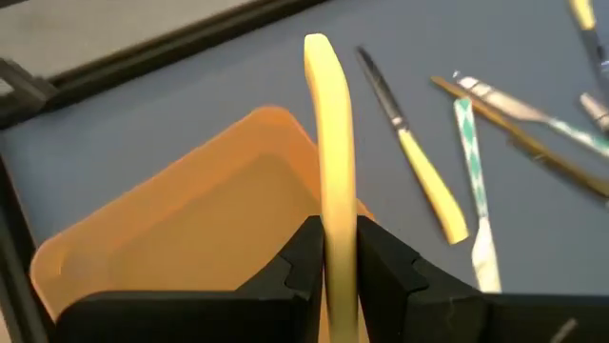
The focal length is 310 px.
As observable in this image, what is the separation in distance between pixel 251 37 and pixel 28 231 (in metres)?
0.255

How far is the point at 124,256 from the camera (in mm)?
238

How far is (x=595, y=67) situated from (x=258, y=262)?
1.378 feet

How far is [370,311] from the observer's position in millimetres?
82

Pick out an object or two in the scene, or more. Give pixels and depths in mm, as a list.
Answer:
- brown tray [190, 219]: 251 mm
- pale yellow utensil [327, 143]: 97 mm

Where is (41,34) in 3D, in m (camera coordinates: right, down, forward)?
(-0.248, -0.130, 0.284)

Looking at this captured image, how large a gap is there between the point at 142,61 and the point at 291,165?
166mm

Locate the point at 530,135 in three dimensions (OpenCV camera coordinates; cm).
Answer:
(22.6, -3.9, 30.9)

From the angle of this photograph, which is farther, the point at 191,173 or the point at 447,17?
the point at 447,17

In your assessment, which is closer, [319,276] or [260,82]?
[319,276]

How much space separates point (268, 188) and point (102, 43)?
207 millimetres

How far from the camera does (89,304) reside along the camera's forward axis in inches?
1.39

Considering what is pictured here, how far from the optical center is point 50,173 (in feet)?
0.832

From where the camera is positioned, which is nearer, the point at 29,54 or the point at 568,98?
the point at 29,54

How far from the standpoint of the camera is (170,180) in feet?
0.852

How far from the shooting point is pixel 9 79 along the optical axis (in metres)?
0.243

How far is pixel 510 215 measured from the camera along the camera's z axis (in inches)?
11.15

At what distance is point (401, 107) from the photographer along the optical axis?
0.304 meters
